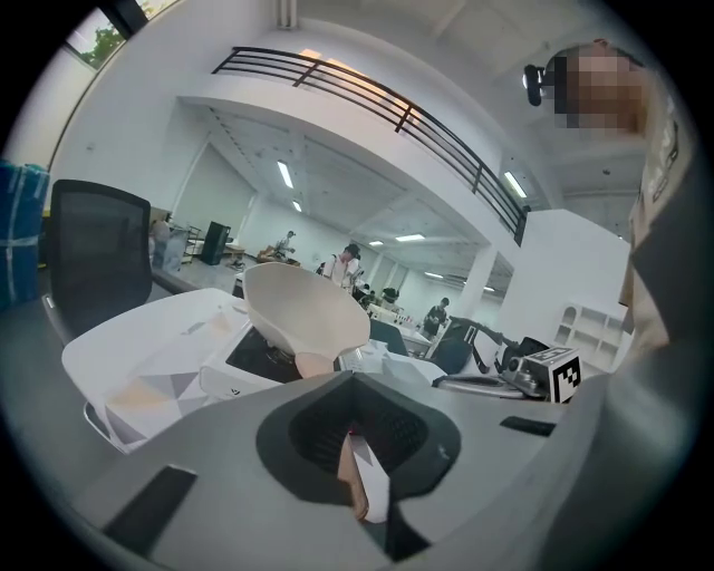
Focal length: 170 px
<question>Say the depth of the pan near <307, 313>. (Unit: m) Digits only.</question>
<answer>0.44</answer>
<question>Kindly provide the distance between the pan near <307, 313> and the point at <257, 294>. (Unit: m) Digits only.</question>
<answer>0.15</answer>
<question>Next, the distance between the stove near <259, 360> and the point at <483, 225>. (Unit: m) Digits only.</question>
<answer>3.09</answer>
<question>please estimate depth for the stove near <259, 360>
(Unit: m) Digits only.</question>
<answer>0.26</answer>
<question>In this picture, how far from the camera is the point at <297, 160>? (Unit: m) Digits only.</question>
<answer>2.64</answer>
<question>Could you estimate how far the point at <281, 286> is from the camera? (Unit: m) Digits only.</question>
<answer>0.42</answer>
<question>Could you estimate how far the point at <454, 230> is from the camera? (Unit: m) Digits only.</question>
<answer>2.71</answer>
